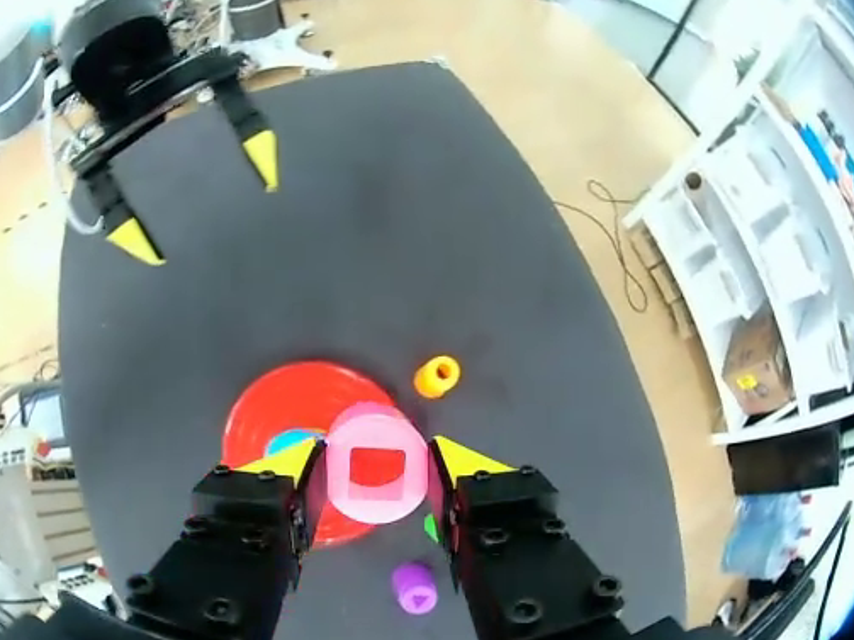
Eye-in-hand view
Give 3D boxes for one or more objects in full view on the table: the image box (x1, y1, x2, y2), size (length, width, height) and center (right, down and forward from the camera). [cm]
purple cylinder: [392, 562, 438, 615], [3.3, 3.2, 5.4], [-0.5, 23.7, 25.6] cm
orange cylinder: [414, 355, 460, 399], [3.3, 2.9, 5.3], [0.6, 5.3, 31.9] cm

